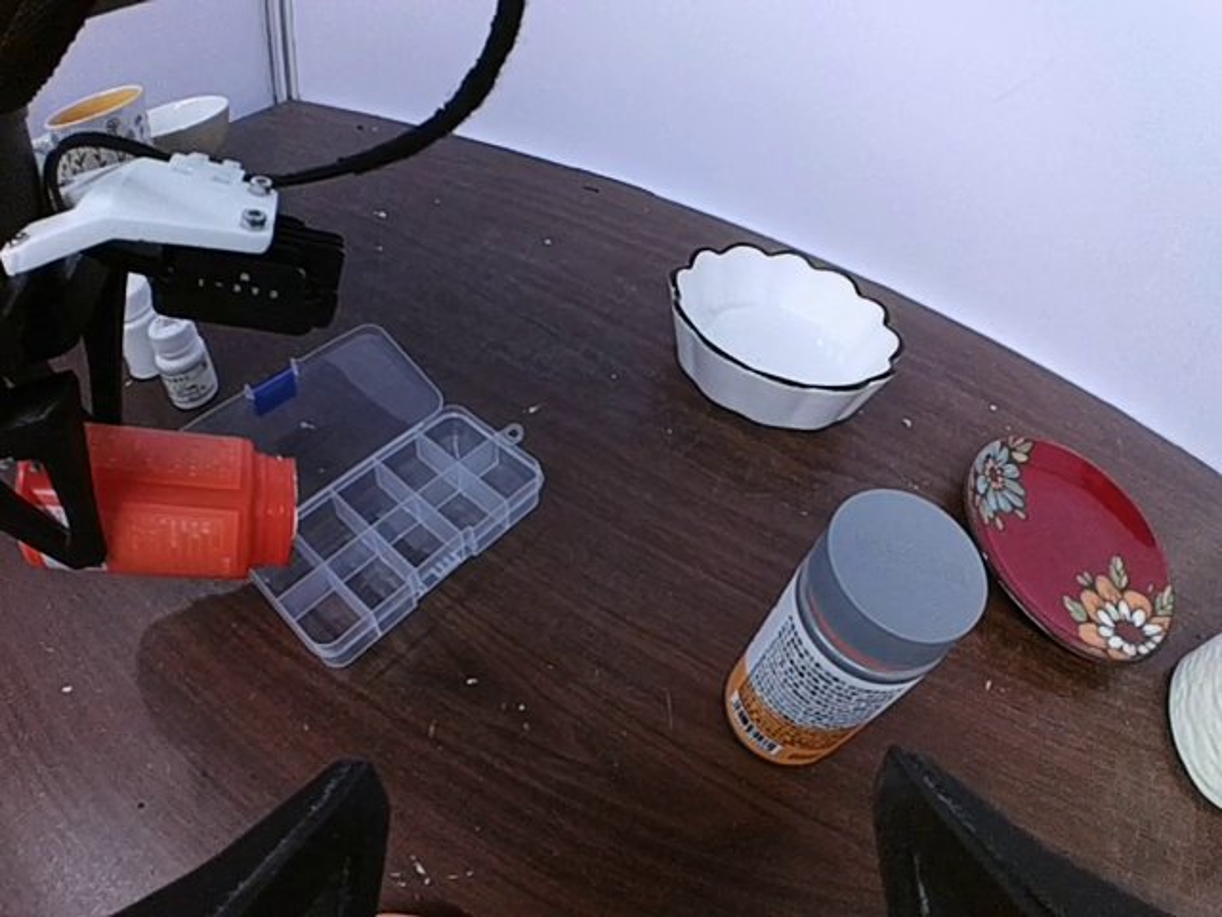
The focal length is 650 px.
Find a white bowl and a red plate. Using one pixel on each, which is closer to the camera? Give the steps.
White bowl: pixel (778, 335), depth ≈ 40.1 cm
Red plate: pixel (1062, 535), depth ≈ 31.8 cm
Comparison: 31.8 < 40.1
Answer: red plate
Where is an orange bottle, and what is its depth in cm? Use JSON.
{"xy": [197, 507], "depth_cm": 18.4}
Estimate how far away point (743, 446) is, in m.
0.34
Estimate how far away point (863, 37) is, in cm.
39.9
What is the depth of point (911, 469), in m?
0.35
